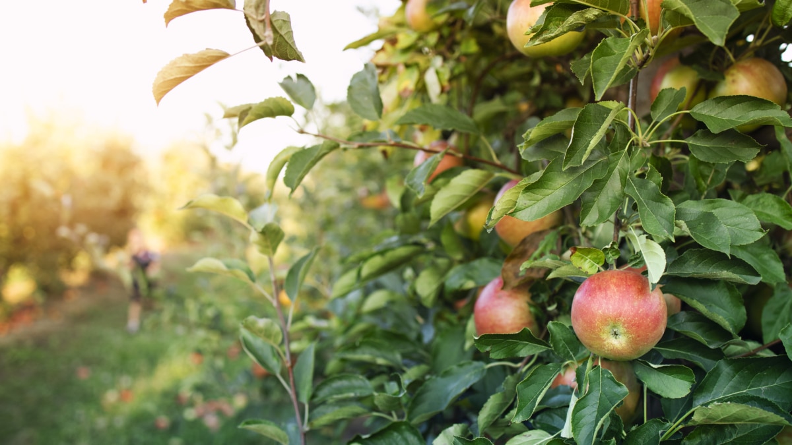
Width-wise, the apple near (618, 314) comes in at 7 cm.
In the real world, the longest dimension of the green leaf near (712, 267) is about 7 cm.
